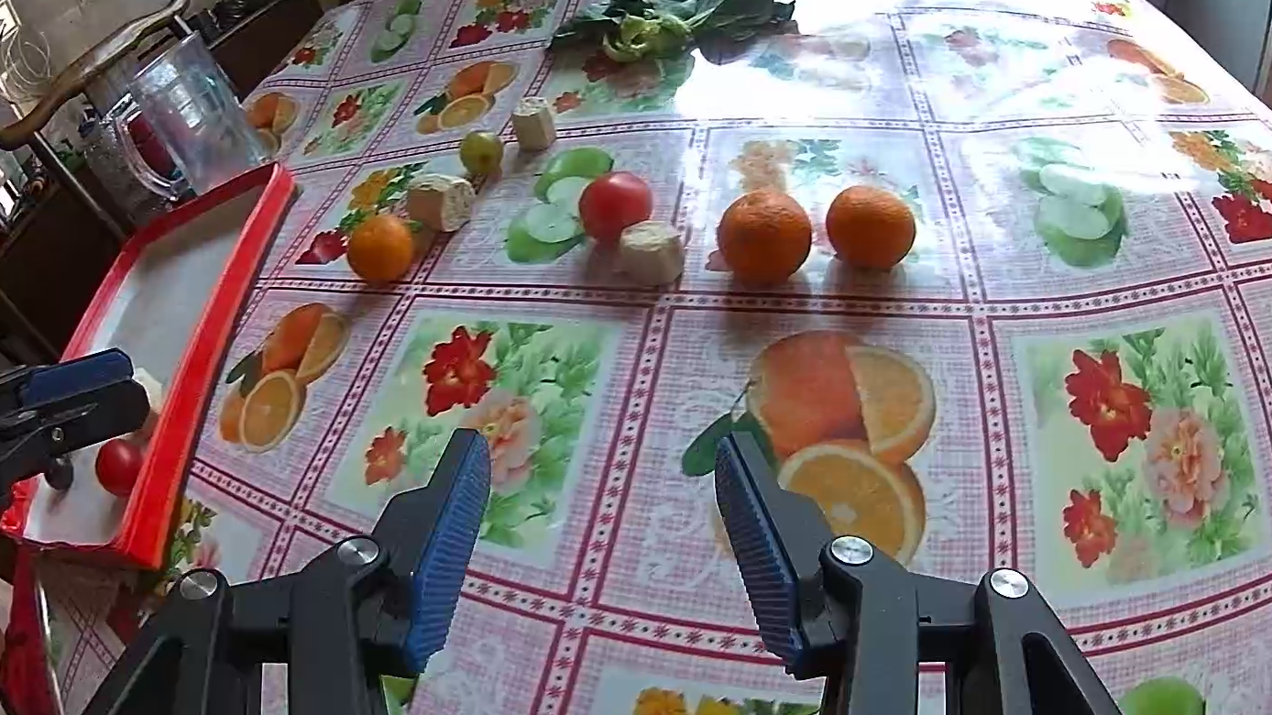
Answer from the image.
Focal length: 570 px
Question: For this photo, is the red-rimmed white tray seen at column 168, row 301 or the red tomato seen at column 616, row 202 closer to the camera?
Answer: It looks like the red tomato is nearer.

